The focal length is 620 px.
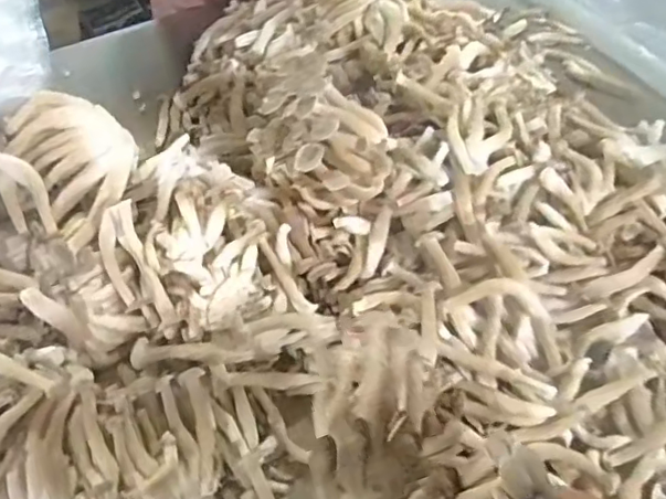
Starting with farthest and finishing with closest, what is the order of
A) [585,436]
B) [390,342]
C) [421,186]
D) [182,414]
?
1. [421,186]
2. [585,436]
3. [182,414]
4. [390,342]

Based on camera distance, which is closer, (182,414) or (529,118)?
(182,414)

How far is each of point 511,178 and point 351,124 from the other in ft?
0.625

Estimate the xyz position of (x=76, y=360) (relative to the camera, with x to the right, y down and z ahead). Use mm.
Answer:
(-276, 120, 632)

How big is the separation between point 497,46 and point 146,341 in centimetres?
65.1

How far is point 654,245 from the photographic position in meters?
0.762

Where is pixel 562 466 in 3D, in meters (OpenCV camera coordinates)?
(0.224, 0.216, 0.652)

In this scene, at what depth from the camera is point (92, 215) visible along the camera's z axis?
2.112 ft

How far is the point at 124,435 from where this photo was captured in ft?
1.863

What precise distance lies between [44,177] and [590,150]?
64.2 cm

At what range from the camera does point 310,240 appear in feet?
2.483

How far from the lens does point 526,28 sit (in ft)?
3.649

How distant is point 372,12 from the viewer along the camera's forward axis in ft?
2.950

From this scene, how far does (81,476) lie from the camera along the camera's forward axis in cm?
54.7

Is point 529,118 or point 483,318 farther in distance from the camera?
point 529,118

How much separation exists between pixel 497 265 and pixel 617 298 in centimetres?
14.9

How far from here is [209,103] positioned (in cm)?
96.9

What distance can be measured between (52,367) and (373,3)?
664mm

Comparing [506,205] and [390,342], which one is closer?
[390,342]

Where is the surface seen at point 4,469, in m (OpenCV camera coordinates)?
(-0.305, 0.206, 0.536)

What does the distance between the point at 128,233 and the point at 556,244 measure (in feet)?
1.574

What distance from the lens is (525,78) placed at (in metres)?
0.899

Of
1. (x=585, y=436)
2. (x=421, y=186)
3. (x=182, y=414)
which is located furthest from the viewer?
(x=421, y=186)
